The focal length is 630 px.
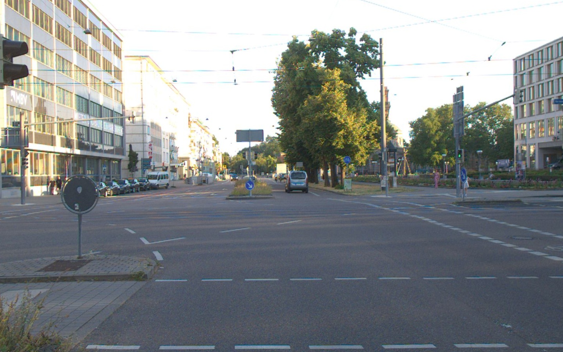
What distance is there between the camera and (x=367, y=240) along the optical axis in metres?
15.2

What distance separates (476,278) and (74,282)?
6.16 meters

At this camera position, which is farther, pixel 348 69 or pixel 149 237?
pixel 348 69

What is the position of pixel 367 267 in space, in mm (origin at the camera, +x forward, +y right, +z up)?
(11035, 1509, -1530)

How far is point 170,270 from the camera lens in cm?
1064

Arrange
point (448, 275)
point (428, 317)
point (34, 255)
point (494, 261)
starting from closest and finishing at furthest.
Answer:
point (428, 317) < point (448, 275) < point (494, 261) < point (34, 255)

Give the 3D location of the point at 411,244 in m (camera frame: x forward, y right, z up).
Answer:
(14.28, 2.94, -1.48)

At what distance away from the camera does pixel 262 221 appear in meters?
20.7

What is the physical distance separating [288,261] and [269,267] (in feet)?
2.14

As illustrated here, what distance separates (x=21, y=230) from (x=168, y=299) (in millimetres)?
12728

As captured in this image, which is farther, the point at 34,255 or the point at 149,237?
the point at 149,237

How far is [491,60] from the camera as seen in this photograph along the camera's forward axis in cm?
2338

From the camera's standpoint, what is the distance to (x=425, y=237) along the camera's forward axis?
15.7 meters

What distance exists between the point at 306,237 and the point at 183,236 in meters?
3.19

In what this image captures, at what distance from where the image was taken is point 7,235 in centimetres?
1773

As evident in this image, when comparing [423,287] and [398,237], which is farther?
[398,237]

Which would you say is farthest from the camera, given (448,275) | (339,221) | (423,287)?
(339,221)

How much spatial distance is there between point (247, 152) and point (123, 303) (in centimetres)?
3846

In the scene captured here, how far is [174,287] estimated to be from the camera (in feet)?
29.6

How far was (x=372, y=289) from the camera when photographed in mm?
8827

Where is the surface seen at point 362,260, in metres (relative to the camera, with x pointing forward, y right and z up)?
(11.88, 1.53, -1.52)

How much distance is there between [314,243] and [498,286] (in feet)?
19.1

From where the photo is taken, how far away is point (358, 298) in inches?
321
